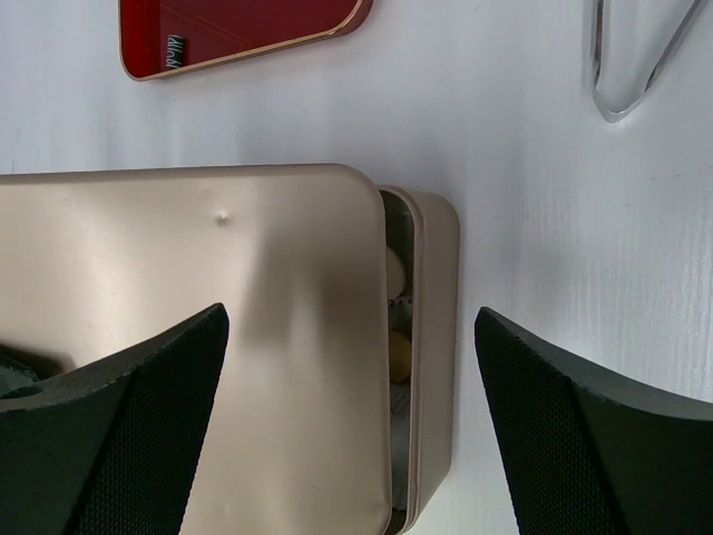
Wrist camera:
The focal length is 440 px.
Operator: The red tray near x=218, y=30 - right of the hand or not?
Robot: no
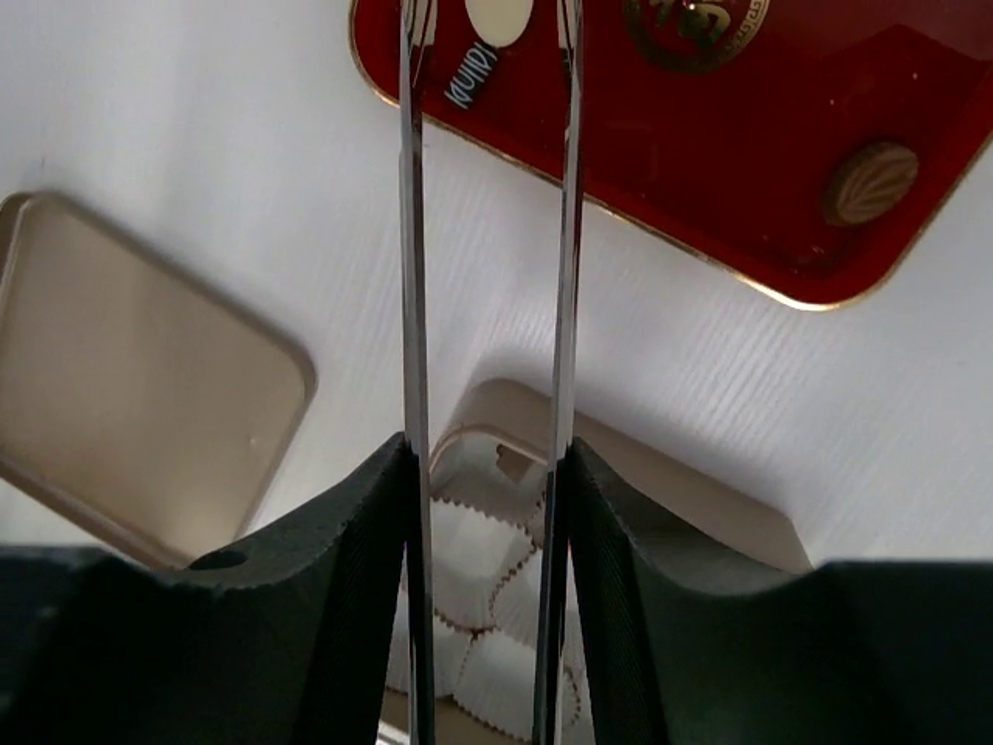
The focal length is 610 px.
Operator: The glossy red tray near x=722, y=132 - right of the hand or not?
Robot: yes
